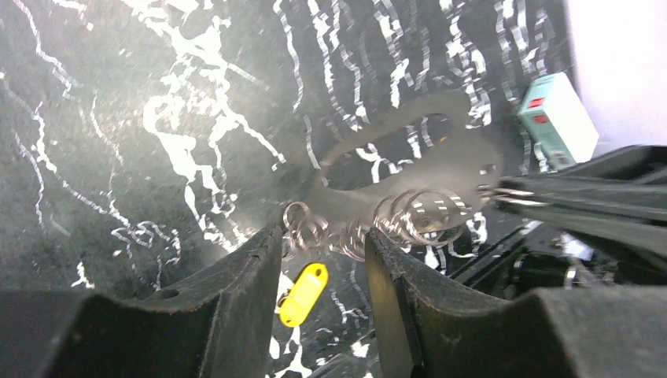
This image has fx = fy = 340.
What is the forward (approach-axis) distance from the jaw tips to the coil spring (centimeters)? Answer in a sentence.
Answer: It's 5.3cm.
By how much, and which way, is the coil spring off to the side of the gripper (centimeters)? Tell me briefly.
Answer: Estimate: 0.9cm left.
